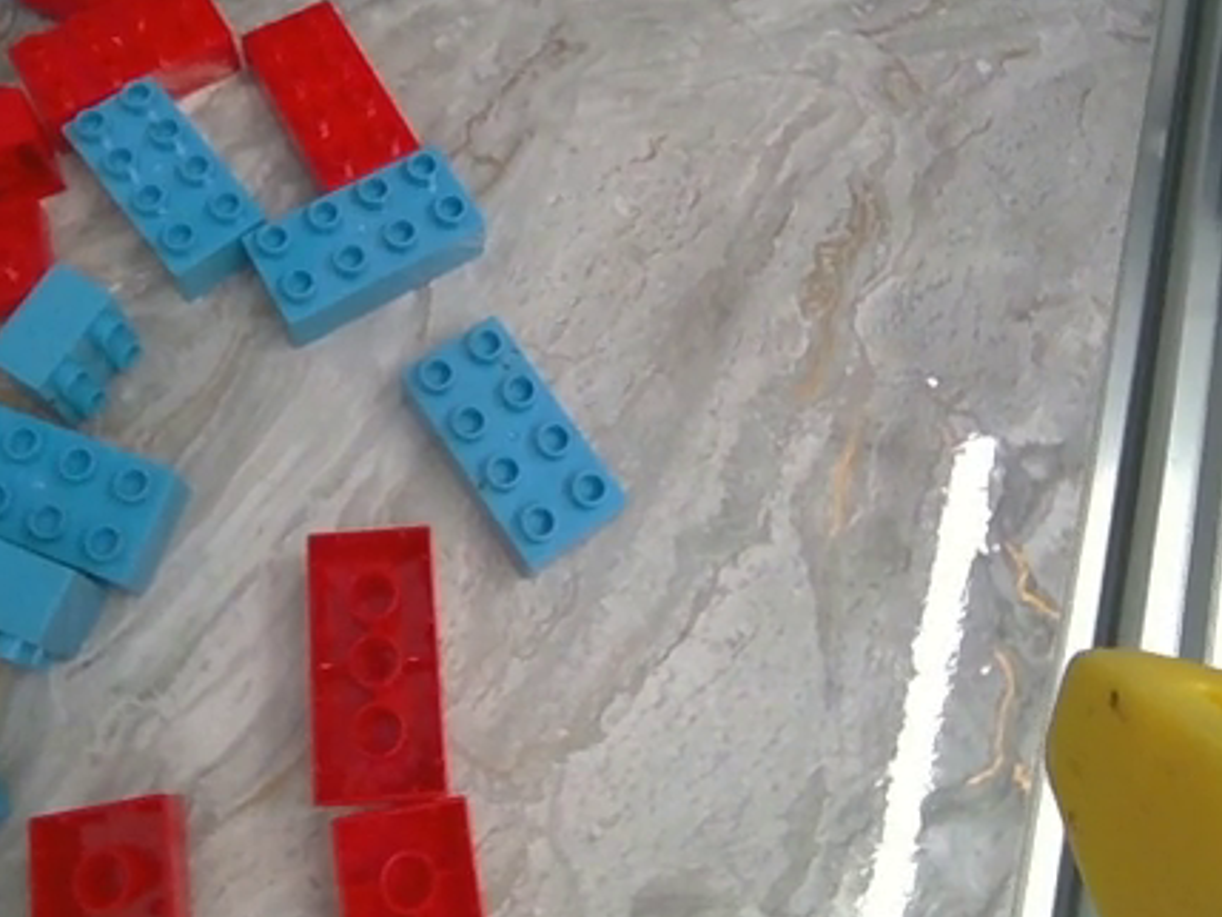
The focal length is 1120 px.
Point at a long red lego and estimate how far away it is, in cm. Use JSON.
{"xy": [374, 656], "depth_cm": 27.4}
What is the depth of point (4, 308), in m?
0.319
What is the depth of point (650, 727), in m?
0.286
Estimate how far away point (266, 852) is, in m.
0.271
